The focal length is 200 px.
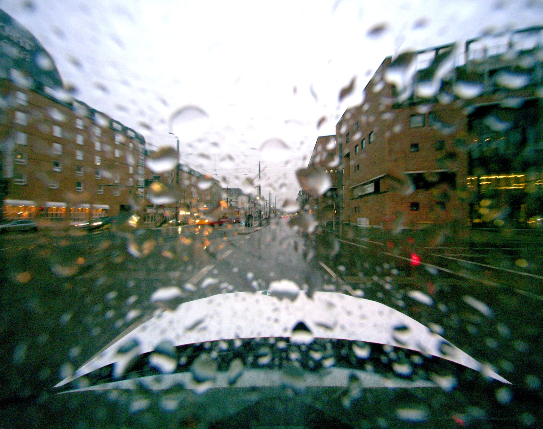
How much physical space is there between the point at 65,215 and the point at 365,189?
48.6m

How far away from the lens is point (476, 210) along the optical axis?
21.4 metres

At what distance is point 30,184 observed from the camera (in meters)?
29.2

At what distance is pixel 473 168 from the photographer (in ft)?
71.1

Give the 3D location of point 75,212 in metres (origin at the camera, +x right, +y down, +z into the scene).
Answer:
(-34.88, -0.12, 35.55)

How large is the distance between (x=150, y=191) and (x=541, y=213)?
68.0 m

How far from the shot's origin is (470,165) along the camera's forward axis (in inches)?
862

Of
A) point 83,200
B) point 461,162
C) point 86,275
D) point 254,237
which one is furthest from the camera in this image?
point 83,200

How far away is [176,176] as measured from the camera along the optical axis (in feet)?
218

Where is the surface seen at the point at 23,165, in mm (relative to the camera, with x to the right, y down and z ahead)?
(-35187, -6617, 28455)

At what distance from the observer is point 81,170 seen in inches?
1436

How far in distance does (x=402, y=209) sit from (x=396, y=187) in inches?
512

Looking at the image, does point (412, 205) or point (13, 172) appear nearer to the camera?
point (412, 205)

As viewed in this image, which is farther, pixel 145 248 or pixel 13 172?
pixel 13 172

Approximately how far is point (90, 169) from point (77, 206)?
7.34 m

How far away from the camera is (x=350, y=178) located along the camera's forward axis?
38.5m

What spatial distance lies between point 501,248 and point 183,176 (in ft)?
251

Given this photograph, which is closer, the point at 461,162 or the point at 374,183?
the point at 461,162

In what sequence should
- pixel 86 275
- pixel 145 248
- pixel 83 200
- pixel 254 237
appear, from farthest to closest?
pixel 83 200 → pixel 254 237 → pixel 145 248 → pixel 86 275

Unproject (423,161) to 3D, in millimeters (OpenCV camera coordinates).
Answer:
(16530, -5743, 22714)

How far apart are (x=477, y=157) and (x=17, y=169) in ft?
187

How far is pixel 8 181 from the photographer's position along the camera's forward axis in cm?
2384

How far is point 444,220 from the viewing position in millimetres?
22100
